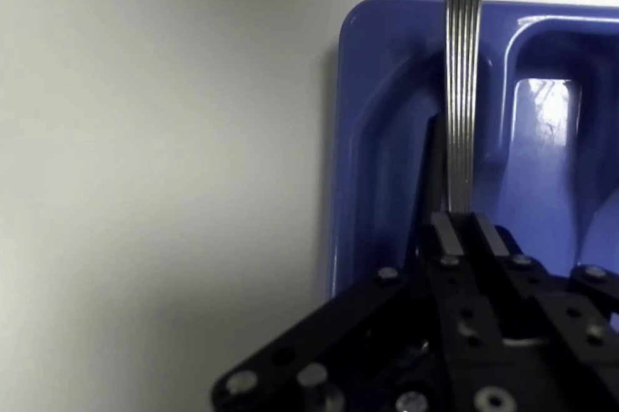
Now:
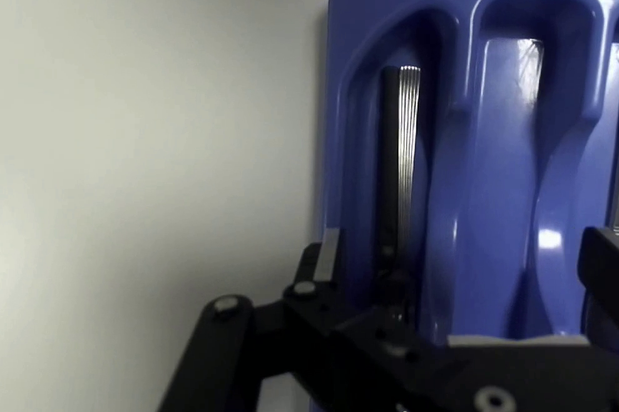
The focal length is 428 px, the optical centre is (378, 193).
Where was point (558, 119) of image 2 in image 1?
[603, 172]
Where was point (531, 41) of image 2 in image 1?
[565, 82]
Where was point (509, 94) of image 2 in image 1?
[542, 142]
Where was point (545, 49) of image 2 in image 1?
[583, 91]
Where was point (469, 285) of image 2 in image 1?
hidden
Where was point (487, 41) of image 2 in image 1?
[518, 82]
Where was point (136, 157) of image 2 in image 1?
[113, 211]
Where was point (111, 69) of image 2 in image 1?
[90, 112]
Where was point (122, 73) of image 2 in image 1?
[102, 116]
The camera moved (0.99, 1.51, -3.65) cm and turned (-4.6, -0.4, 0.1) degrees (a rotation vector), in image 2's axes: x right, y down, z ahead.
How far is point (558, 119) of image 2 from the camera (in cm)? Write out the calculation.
In image 1: (603, 172)
Lens distortion: small
Without the rotation = (603, 172) rotated by (4.6, 0.4, -0.1) degrees = (608, 137)
Parallax in x = 608 - 558 = 50 px
Pixels from centre = 608 - 378 = 230 px
Depth = (focal length * move right - pixels from centre * move ahead) / parallax = (428 * 0.99 - 230 * (-3.65)) / 50 = (423.72 - (-839.5)) / 50 = 1263.22 / 50 = 25.3 cm
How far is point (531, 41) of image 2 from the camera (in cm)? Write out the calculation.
In image 1: (565, 82)
Lens distortion: small
Without the rotation = (565, 82) rotated by (4.6, 0.4, -0.1) degrees = (573, 44)
Parallax in x = 573 - 531 = 42 px
Pixels from centre = 573 - 378 = 195 px
Depth = (focal length * move right - pixels from centre * move ahead) / parallax = (428 * 0.99 - 195 * (-3.65)) / 42 = (423.72 - (-711.75)) / 42 = 1135.47 / 42 = 27.0 cm
